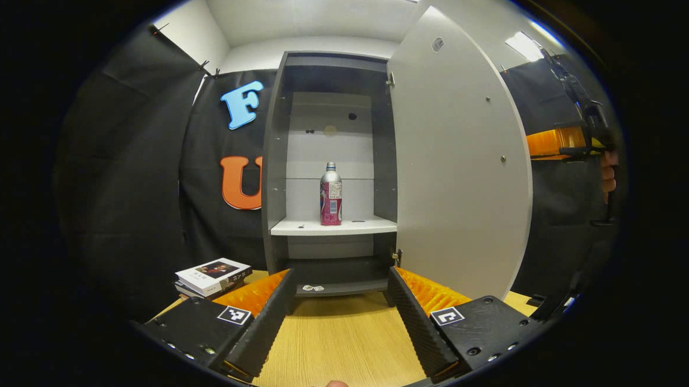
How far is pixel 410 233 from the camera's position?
1.415 ft

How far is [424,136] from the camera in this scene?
1.206 ft

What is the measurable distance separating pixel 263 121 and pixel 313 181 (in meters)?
0.535

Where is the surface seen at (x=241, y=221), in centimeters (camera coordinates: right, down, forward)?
(-50.0, 16.1, 80.8)

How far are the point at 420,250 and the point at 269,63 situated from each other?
4.791 ft

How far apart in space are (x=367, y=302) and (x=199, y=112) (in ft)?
4.353

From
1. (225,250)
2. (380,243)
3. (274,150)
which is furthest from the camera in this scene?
(225,250)

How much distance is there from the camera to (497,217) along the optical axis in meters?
0.198

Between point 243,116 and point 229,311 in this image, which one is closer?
point 229,311

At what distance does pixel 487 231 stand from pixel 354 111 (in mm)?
723

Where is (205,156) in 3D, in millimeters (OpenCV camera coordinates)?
(-734, -214, 771)

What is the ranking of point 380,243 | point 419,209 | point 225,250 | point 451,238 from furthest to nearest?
1. point 225,250
2. point 380,243
3. point 419,209
4. point 451,238

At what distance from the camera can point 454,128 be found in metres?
0.273

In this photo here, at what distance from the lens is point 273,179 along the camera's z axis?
49.4 centimetres

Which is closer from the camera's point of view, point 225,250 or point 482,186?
point 482,186

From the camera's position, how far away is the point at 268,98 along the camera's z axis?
89.8cm

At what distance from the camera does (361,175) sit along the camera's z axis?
0.749 meters

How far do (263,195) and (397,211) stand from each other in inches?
14.19

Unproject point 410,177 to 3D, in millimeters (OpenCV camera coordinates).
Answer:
(160, -42, 435)

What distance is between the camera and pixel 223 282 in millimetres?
457

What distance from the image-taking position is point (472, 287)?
22.0 cm

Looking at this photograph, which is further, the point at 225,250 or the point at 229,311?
the point at 225,250

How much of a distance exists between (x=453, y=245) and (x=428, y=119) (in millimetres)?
294
